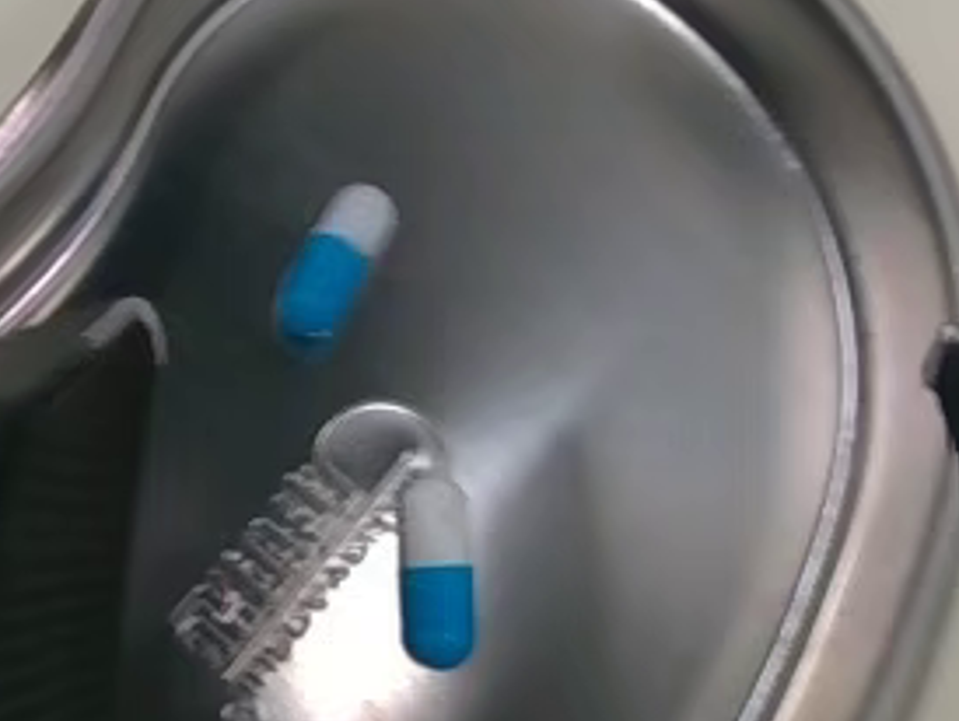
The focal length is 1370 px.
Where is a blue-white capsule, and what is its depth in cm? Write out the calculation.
Pixel: (432, 516)
Edges: (437, 474), (437, 666)
Apparent span = 666 - 474 = 192 px
Actual span: about 2.2 cm
Distance = focal length * actual span / apparent span = 1370 * 2.2 / 192 = 15.7 cm
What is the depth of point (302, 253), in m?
0.161
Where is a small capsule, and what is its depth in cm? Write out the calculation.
Pixel: (323, 285)
Edges: (292, 344), (374, 186)
Apparent span = sqrt((374 - 292)^2 + (344 - 186)^2) = 178 px
Actual span: about 2.2 cm
Distance = focal length * actual span / apparent span = 1370 * 2.2 / 178 = 16.9 cm
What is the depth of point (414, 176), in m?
0.168
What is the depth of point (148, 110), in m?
0.157
